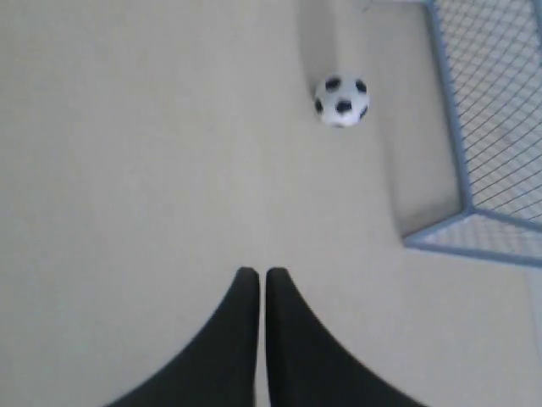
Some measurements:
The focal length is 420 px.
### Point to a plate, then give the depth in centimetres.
I don't see any plate in this image.

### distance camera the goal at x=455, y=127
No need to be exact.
Somewhere near 37 cm.

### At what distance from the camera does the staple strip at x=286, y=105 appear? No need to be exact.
This image doesn't seem to have a staple strip in it.

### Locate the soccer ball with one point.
x=340, y=101

